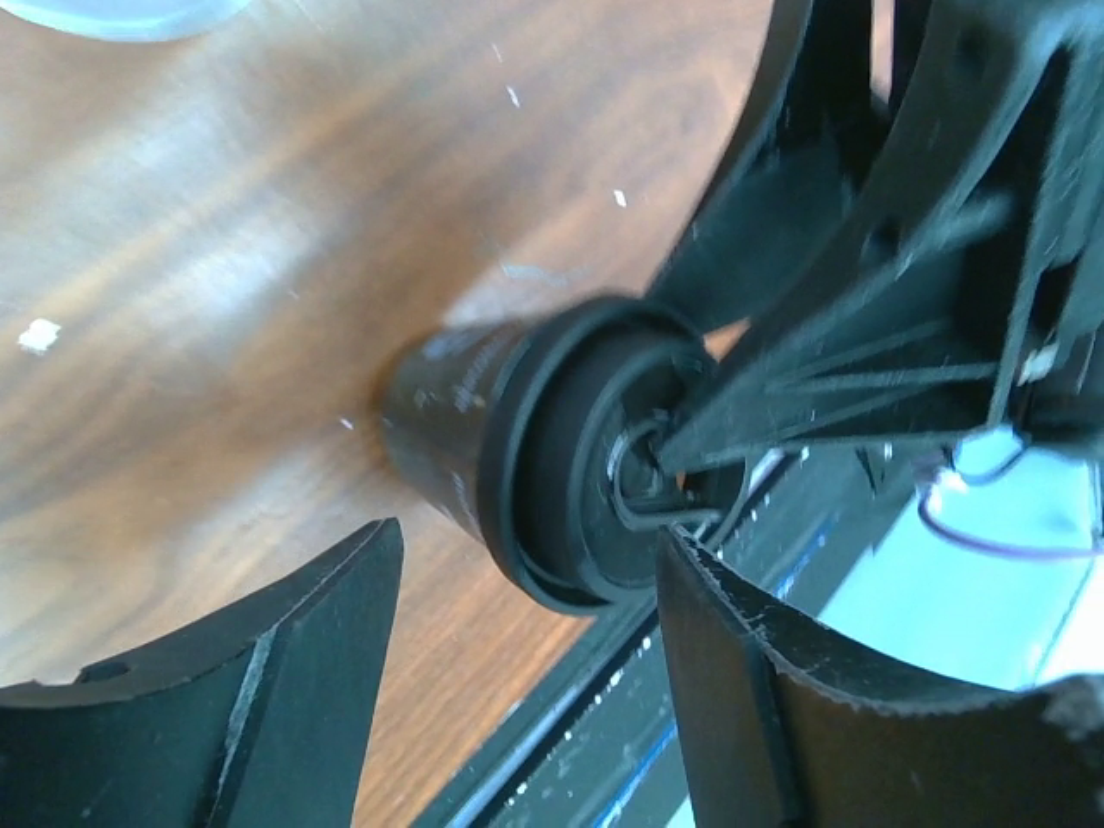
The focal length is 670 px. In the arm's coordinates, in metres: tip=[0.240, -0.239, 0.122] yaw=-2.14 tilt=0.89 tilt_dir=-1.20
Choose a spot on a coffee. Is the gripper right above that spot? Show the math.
Coffee: pixel (492, 432)
Going straight down, the gripper lands at: (493, 514)
Error right in the image ~ 0.002 m
Error up in the image ~ 0.019 m
Image right, in the arm's axes = (cos(yaw), sin(yaw)) = (cos(-2.14), sin(-2.14)) = (-0.539, -0.842)
Image up, in the arm's axes = (-sin(yaw), cos(yaw)) = (0.842, -0.539)
Move = error right * image right + error up * image up = 0.002 * (-0.539, -0.842) + 0.019 * (0.842, -0.539) = (0.015, -0.012) m
Target = tip + move = (0.240, -0.239) + (0.015, -0.012) = (0.255, -0.251) m
Distance to move = sqrt(0.015**2 + (-0.012)**2) = 0.019 m
Lined up (within 0.02 m)? 0.019 < 0.02, so yes
